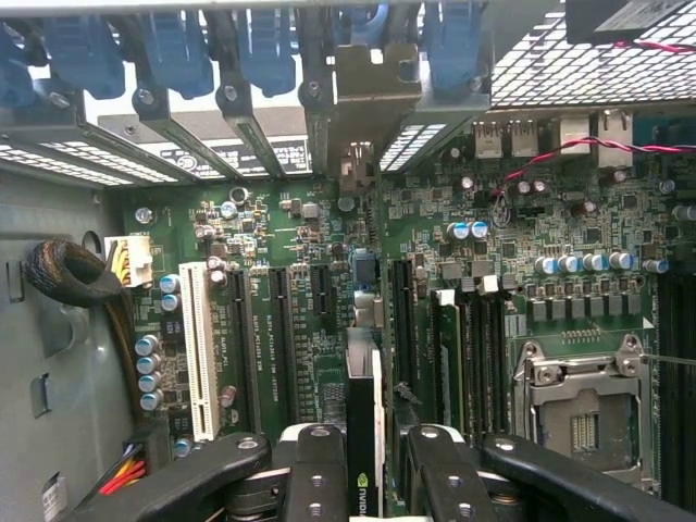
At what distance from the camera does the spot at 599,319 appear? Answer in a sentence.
The picture puts the spot at 599,319 at a depth of 227 mm.
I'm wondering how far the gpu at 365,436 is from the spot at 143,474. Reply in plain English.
Straight-line distance, the spot at 143,474 to the gpu at 365,436: 131 mm.
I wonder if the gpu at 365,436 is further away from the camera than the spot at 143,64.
Yes
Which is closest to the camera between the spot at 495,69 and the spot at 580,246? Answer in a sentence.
Out of the spot at 495,69 and the spot at 580,246, closest to the camera is the spot at 495,69.
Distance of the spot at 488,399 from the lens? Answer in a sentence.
The camera is separated from the spot at 488,399 by 223 mm.
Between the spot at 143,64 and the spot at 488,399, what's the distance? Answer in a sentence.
The segment joining the spot at 143,64 and the spot at 488,399 has a length of 209 mm.
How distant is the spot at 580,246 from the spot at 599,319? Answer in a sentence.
The spot at 599,319 and the spot at 580,246 sit about 41 mm from each other.
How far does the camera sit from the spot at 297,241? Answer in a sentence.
Measured from the camera, the spot at 297,241 is 216 mm away.
